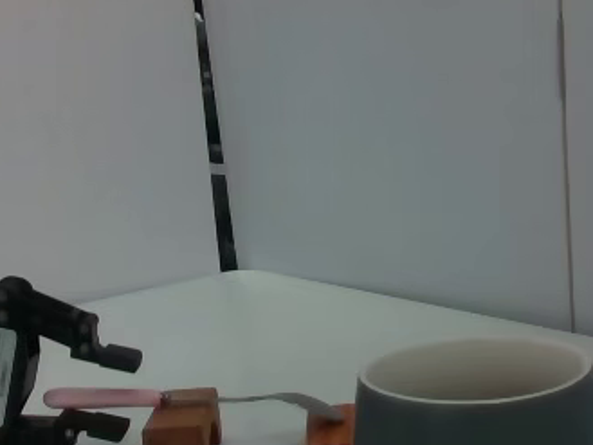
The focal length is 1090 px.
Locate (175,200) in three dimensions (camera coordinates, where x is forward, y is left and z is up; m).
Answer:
(0.995, 0.110, 0.020)

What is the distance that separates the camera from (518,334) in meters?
0.732

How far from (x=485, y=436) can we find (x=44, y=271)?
2.145ft

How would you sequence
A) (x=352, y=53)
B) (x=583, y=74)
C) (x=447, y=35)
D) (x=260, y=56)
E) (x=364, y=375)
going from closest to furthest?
(x=364, y=375)
(x=583, y=74)
(x=447, y=35)
(x=352, y=53)
(x=260, y=56)

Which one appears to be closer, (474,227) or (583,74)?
(583,74)

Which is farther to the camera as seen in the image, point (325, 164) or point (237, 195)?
point (237, 195)

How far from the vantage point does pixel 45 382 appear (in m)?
0.718

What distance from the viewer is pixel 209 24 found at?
99.7 cm

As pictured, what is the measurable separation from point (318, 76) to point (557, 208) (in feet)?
0.832

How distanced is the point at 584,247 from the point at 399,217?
17.7 cm

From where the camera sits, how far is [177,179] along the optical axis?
0.994 m

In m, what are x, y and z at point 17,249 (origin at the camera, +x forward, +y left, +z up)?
(0.919, 0.235, -0.023)

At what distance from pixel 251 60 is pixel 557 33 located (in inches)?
13.18

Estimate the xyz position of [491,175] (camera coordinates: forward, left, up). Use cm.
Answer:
(76.0, -13.4, 3.2)

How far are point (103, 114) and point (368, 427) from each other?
0.634 m

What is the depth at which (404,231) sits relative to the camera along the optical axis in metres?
0.845

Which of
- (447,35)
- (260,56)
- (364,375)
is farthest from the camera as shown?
(260,56)

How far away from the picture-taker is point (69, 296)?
0.948 meters

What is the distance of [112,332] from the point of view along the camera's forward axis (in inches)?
33.03

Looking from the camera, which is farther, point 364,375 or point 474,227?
point 474,227

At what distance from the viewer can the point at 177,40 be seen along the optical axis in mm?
980

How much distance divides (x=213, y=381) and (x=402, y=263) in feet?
0.739

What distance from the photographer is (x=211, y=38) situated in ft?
3.275
